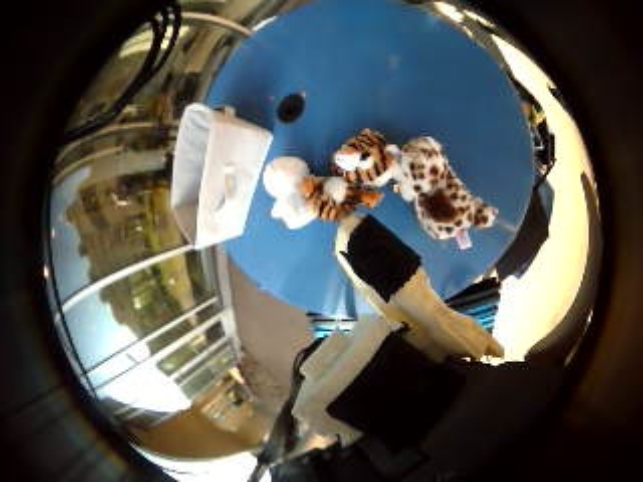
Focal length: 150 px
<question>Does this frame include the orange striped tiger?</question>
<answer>yes</answer>
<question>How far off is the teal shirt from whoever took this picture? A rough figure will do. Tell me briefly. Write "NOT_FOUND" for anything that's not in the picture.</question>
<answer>NOT_FOUND</answer>
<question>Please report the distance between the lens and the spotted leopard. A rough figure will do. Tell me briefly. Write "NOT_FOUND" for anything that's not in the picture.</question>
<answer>From where the picture was taken, the spotted leopard is about 15 centimeters away.</answer>
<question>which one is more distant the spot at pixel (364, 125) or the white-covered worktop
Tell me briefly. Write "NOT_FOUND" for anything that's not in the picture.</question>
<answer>NOT_FOUND</answer>
